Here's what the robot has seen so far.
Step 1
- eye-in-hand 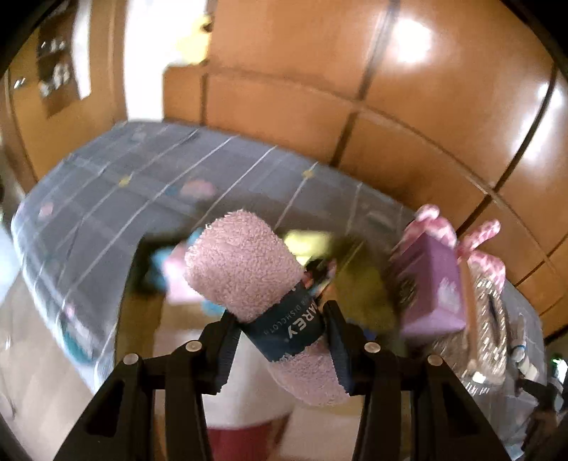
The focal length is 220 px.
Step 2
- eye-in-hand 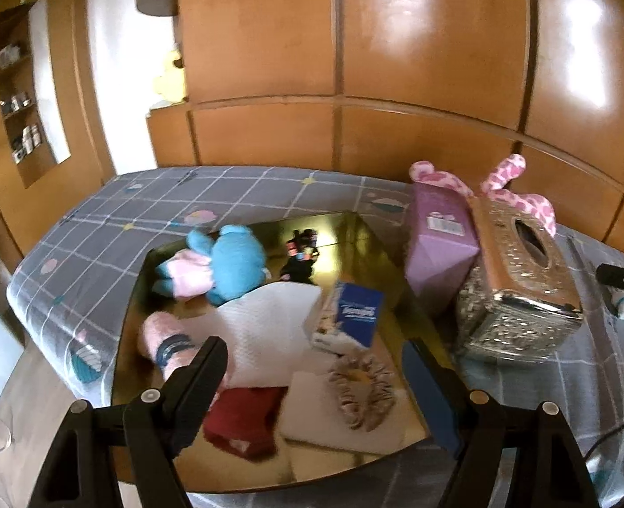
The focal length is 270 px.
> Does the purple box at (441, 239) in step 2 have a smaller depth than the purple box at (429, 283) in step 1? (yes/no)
no
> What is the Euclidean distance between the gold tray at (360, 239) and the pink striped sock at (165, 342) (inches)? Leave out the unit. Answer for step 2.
10.0
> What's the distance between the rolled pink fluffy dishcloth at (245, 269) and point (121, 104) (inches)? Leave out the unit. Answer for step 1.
76.0
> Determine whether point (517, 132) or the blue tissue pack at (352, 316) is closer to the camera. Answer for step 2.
blue tissue pack at (352, 316)
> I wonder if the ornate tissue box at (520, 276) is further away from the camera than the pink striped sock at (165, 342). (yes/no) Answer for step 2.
no
